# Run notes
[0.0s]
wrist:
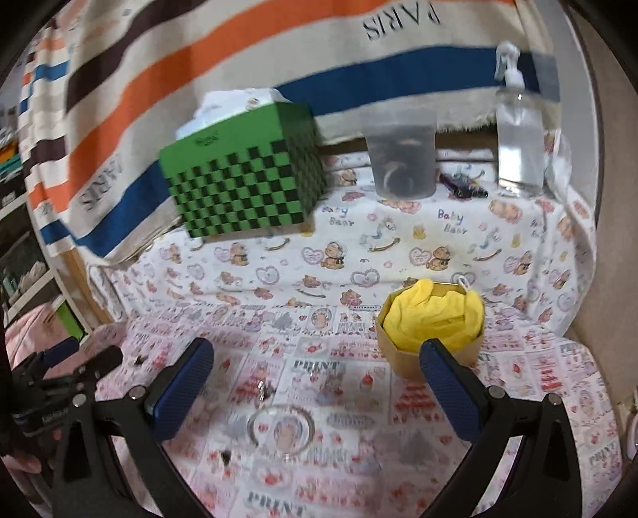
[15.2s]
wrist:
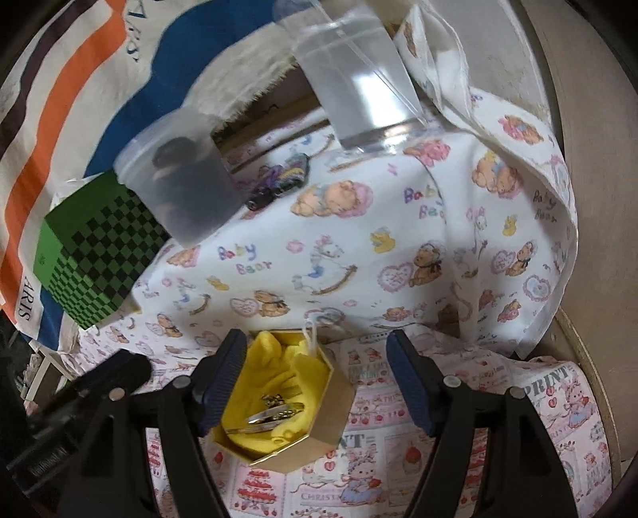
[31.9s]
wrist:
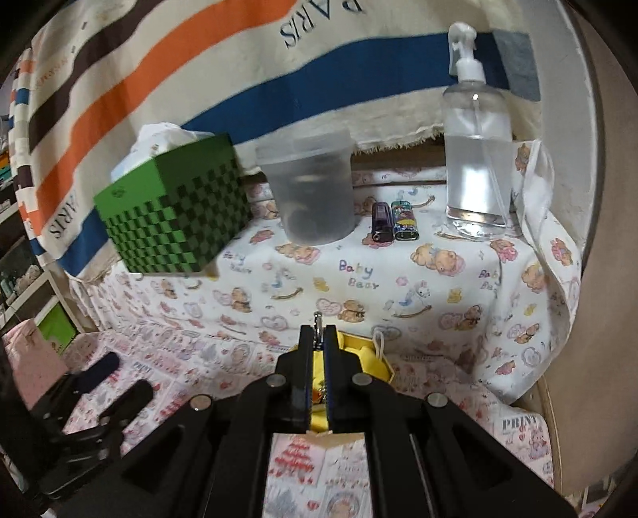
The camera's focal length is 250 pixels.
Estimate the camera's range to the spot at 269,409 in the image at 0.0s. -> 8.6 inches.
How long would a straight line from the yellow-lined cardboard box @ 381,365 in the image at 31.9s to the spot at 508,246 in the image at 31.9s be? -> 6.3 inches.
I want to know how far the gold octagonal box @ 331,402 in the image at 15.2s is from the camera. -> 5.7 inches.
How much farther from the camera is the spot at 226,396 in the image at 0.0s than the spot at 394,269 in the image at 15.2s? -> 2.7 inches.
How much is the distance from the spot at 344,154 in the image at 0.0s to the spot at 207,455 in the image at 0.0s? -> 16.6 inches.
